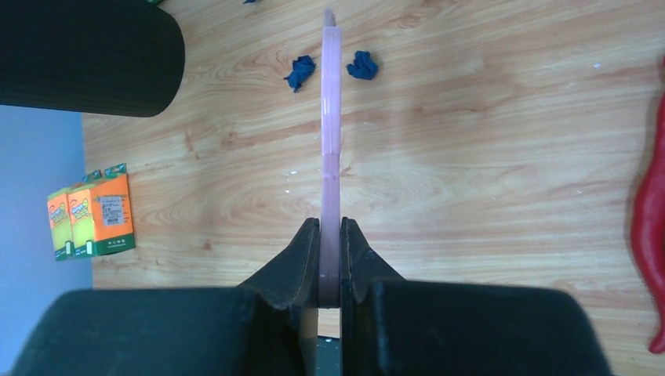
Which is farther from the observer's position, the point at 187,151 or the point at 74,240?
the point at 74,240

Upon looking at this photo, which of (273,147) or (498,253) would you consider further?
(273,147)

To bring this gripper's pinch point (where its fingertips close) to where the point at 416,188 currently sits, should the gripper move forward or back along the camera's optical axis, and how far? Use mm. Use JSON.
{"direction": "forward", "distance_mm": 217}

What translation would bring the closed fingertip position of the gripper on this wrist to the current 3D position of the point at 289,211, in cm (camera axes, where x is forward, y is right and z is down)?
(29.8, -4.6, 1.5)

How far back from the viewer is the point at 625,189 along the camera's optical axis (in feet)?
0.92

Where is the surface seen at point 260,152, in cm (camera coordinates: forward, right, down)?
(47.0, -9.5, -4.7)

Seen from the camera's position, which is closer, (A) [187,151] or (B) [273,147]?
(B) [273,147]

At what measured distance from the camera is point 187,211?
21.43 inches

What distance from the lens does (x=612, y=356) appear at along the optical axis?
0.29 m

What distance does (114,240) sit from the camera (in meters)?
0.58

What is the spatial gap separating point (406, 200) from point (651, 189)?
0.20 metres

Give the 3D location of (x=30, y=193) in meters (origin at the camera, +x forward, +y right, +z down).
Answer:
(0.655, -0.588, 0.015)

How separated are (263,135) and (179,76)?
20.1cm

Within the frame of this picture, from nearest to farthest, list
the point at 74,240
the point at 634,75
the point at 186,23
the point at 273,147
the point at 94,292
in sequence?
1. the point at 94,292
2. the point at 634,75
3. the point at 273,147
4. the point at 186,23
5. the point at 74,240

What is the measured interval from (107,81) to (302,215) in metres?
0.32

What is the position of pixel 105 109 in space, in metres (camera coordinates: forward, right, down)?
(0.500, -0.336, -0.116)

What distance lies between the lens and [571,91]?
0.30m

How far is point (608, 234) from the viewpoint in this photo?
0.29m

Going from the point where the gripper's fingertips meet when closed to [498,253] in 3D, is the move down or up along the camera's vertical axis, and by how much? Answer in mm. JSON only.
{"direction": "down", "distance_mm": 48}

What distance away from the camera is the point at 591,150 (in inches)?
11.50

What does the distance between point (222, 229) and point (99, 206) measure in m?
0.24

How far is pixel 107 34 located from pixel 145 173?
0.24m

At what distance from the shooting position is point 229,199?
19.67 inches

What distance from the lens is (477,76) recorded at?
335mm

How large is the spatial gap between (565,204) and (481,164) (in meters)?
0.08

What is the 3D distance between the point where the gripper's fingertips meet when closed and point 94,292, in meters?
0.12

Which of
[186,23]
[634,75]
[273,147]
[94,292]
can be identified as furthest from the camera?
[186,23]
